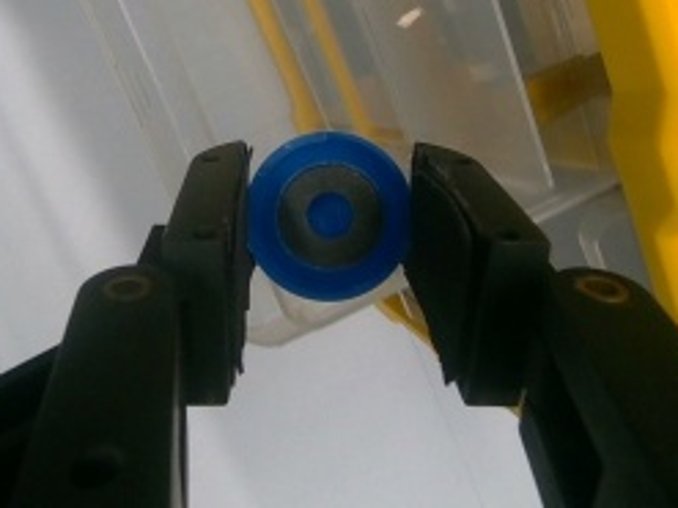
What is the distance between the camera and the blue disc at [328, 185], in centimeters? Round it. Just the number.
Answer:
9
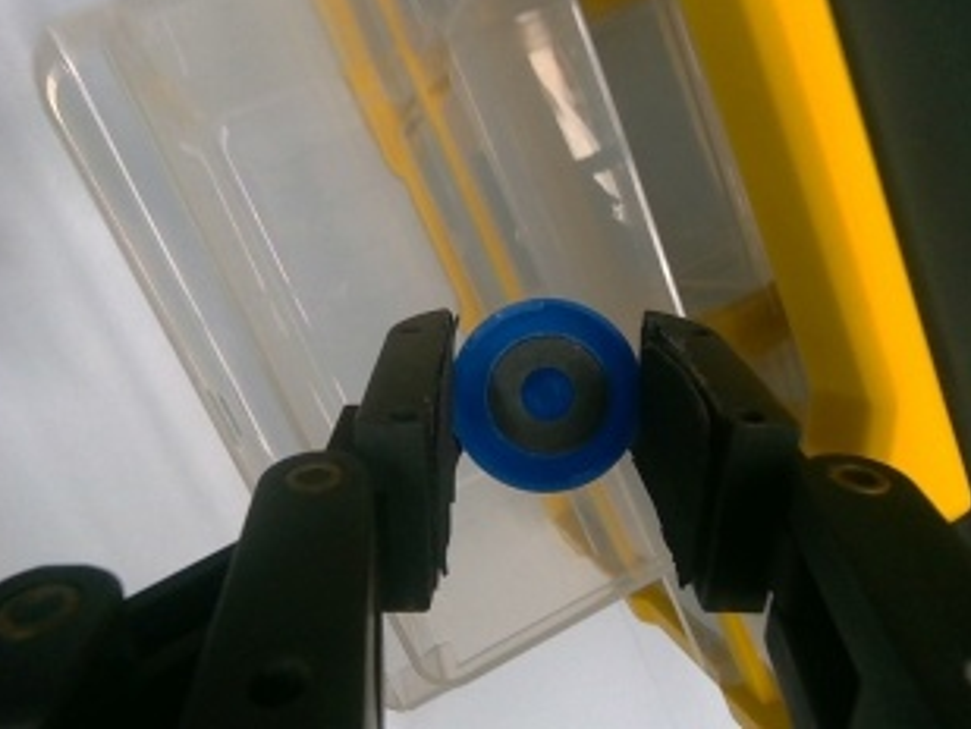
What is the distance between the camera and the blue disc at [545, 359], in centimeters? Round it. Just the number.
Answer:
9
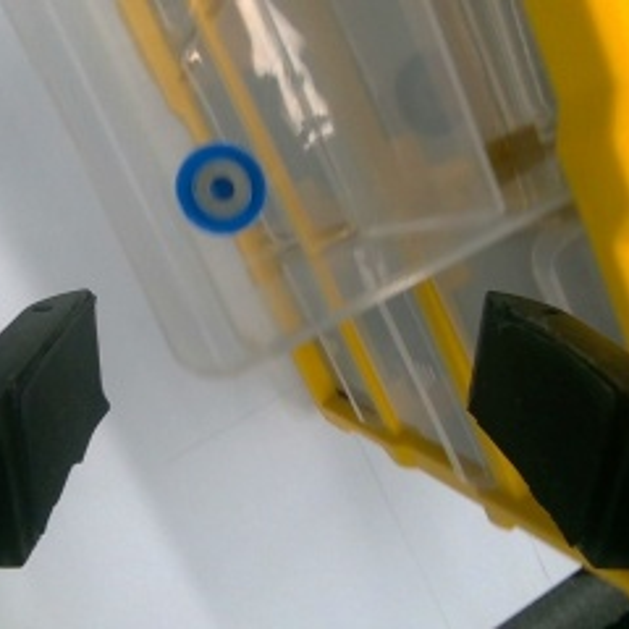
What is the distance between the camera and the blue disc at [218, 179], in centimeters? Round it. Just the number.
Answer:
18
